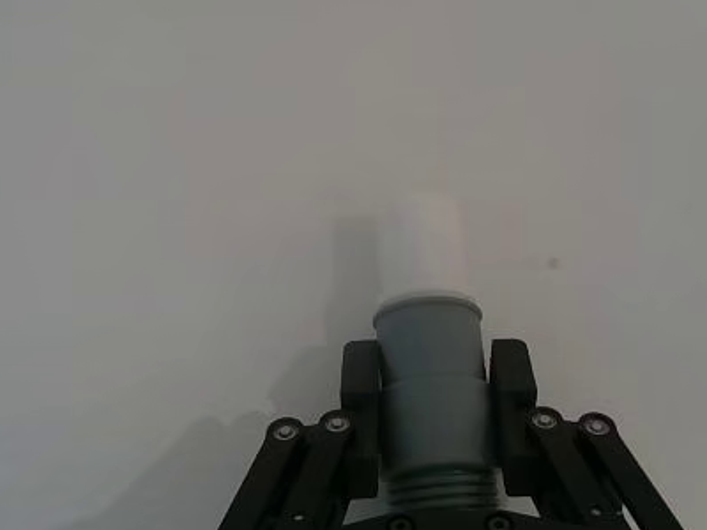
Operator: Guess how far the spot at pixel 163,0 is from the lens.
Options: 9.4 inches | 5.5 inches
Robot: 9.4 inches
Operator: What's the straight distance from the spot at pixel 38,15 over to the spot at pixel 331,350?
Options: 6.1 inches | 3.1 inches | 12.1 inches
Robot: 6.1 inches
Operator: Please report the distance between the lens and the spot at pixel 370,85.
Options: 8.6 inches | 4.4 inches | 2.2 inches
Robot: 8.6 inches
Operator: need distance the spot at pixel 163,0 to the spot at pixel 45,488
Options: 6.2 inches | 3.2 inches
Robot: 6.2 inches
